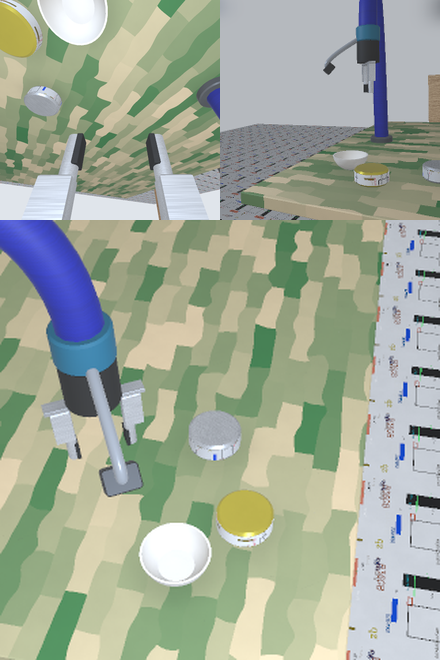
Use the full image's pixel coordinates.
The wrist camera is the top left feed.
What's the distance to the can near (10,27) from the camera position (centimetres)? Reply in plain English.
The can near (10,27) sits 22.4cm from the camera.
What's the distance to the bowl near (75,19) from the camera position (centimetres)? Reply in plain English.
The bowl near (75,19) sits 23.5cm from the camera.
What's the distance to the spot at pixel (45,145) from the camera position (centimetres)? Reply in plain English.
The spot at pixel (45,145) sits 57.5cm from the camera.
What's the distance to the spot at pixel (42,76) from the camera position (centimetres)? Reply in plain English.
The spot at pixel (42,76) sits 32.9cm from the camera.
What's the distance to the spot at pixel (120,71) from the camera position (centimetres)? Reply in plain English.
The spot at pixel (120,71) sits 30.6cm from the camera.
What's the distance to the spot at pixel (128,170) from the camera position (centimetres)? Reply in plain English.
The spot at pixel (128,170) sits 74.4cm from the camera.
